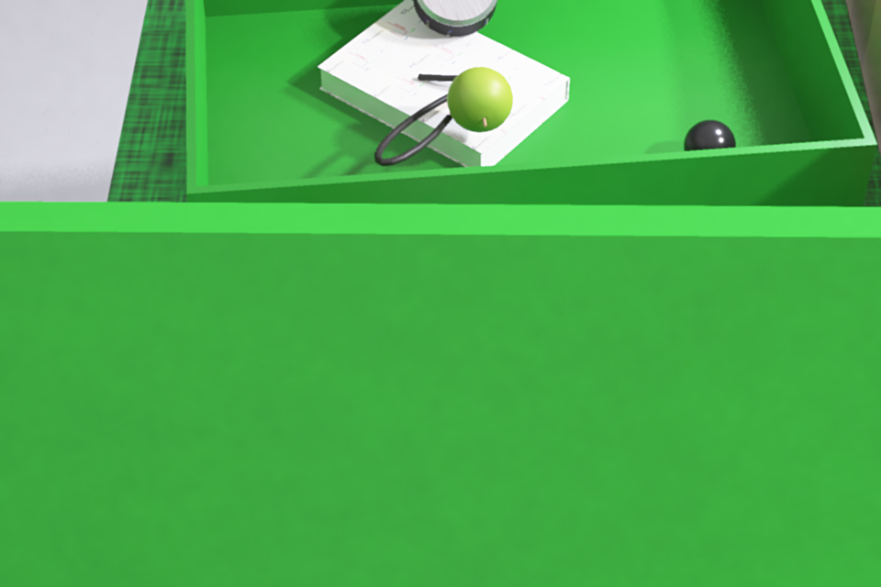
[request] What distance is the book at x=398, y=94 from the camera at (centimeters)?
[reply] ~177.4 centimetres
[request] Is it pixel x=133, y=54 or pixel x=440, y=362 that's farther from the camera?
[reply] pixel x=133, y=54
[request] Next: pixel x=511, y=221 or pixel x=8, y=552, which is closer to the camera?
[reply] pixel x=511, y=221
